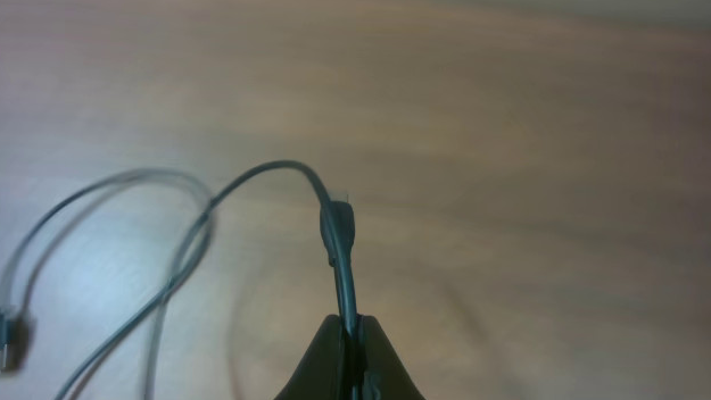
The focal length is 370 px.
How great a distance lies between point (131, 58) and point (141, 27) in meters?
0.040

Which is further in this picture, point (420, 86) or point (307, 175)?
point (420, 86)

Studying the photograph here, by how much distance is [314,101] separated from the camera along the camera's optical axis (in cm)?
29.8

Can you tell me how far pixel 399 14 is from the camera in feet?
1.154

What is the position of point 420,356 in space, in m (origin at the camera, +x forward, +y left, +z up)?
(0.214, -0.038, -0.091)

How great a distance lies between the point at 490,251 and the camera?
0.806 ft

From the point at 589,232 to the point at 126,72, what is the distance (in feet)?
1.251

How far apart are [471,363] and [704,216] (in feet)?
0.681

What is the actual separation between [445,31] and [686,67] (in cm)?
22.0

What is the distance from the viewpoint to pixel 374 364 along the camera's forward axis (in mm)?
66

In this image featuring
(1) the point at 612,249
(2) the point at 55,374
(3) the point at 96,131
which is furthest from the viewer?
(3) the point at 96,131

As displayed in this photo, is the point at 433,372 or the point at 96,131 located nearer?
the point at 433,372

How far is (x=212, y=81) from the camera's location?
0.998ft

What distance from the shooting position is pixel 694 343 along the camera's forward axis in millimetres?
224

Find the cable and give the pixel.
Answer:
(339, 251)

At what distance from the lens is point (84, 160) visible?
0.265m

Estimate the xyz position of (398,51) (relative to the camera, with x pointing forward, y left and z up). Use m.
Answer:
(0.328, -0.039, 0.132)

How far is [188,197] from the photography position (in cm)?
25.5
